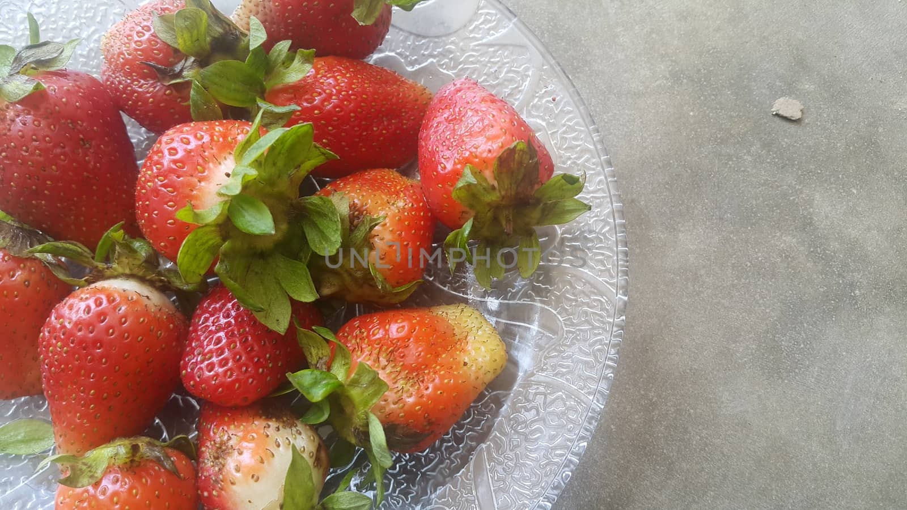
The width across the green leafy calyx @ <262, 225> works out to 3.2 centimeters.
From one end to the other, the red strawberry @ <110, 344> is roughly 4.5 centimeters.
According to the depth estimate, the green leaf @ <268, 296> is 16.0 centimeters from the camera.
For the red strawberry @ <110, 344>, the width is 3.0 centimeters.
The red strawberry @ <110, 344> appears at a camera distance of 15.6 centimeters.
